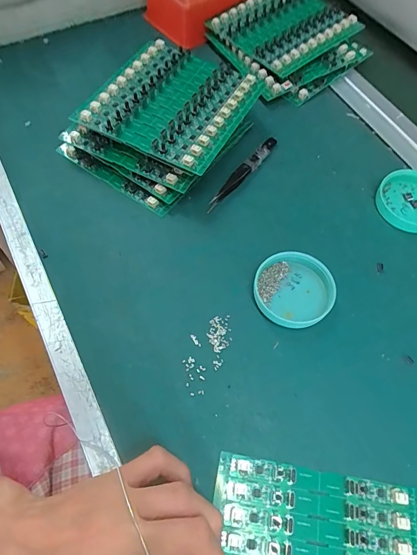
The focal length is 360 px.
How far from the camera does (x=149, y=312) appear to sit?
28.8 cm

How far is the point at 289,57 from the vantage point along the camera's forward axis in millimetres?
429

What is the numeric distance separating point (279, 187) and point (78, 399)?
265 millimetres

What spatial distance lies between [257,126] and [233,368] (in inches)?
10.75

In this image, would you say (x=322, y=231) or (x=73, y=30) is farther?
(x=73, y=30)

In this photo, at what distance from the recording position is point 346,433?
0.247 m

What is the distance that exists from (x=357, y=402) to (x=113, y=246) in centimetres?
23.6

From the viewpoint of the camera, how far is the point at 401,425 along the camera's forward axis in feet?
0.823

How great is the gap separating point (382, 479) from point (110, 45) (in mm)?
602

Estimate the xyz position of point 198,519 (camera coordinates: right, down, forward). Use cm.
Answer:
(-0.6, 13.2, 18.7)

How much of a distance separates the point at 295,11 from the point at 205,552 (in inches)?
22.89

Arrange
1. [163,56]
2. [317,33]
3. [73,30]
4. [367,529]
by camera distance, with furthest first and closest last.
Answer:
[73,30], [317,33], [163,56], [367,529]

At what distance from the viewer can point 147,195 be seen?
1.128ft

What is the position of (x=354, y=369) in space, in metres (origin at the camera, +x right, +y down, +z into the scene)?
(0.113, 0.072, 0.271)

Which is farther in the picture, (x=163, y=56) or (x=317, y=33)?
(x=317, y=33)

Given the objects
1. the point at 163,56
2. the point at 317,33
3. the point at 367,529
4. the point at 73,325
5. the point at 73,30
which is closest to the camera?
the point at 367,529

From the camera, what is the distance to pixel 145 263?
0.309m

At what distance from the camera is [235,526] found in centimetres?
21.5

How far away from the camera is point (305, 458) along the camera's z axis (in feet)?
0.782

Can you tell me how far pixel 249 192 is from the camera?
0.357m

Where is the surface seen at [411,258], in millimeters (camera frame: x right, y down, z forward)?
(186, -17, 326)

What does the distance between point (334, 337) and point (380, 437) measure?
78 mm
